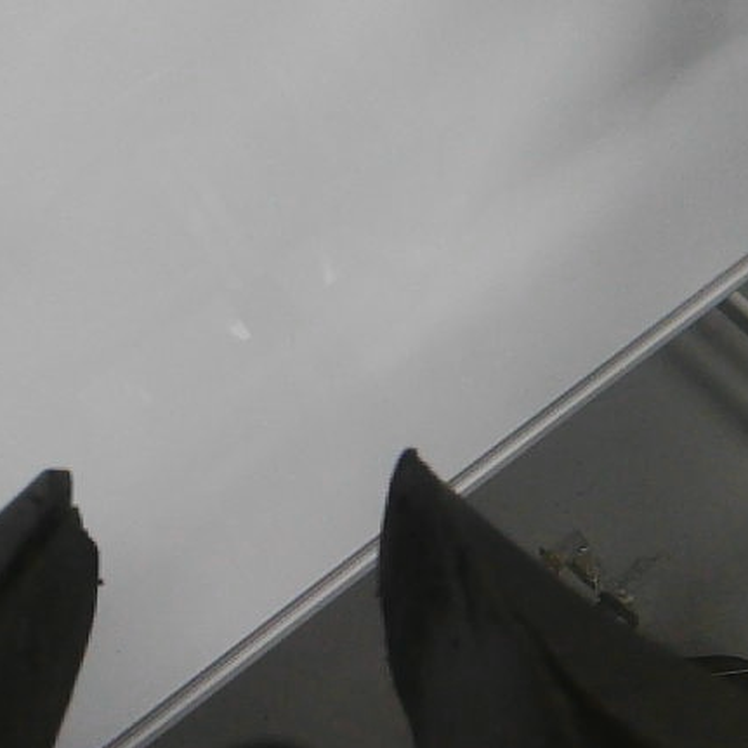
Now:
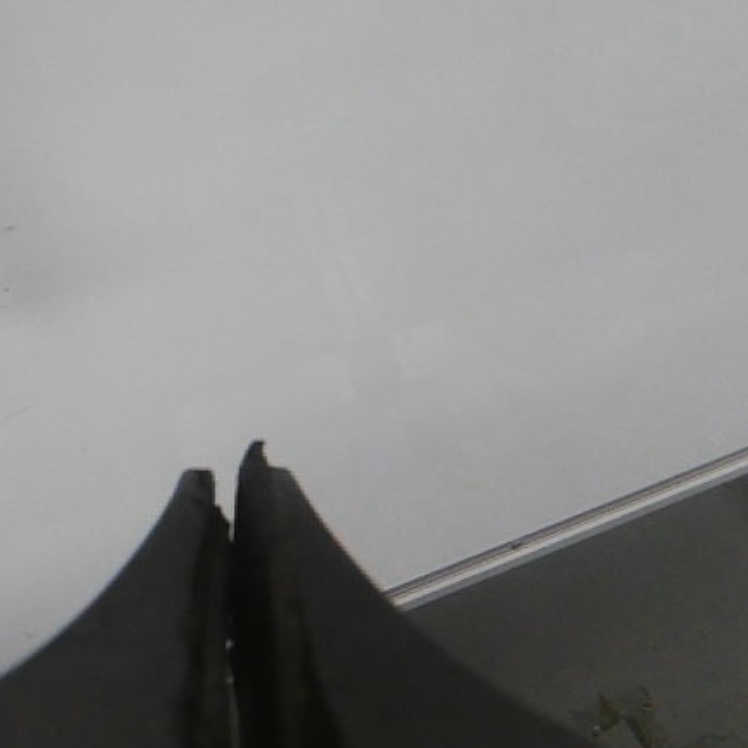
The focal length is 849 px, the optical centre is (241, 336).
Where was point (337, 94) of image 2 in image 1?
[159, 112]
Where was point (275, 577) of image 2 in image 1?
on the gripper
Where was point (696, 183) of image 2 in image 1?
[546, 107]
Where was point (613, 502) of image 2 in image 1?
[525, 425]
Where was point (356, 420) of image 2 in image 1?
[262, 428]
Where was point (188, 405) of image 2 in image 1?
[83, 467]
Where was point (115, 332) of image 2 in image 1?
out of view
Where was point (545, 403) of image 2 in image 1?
[443, 356]
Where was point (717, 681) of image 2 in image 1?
[641, 508]
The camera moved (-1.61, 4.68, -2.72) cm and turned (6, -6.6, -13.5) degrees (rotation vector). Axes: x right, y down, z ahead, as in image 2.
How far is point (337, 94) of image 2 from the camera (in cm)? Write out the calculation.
Same point in image 1: (159, 112)
Lens distortion: small
Corrected for the turn = (159, 112) rotated by (-6, 6.6, 13.5) degrees = (300, 203)
Disparity in y = 203 − 94 = 109 px
Pixels from centre = 203 − 336 = -133 px
Depth = (focal length × move down − pixels from centre × move ahead) ÷ disparity = (849 × 4.68 − (-133) × (-2.72)) ÷ 109 = (3973.32 − 361.76) ÷ 109 = 3611.56 ÷ 109 = 33.1 cm
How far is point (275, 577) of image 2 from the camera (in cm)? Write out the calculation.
Same point in image 1: it moves with the camera, so can't triangulate
Depth ≈ 9.0 cm
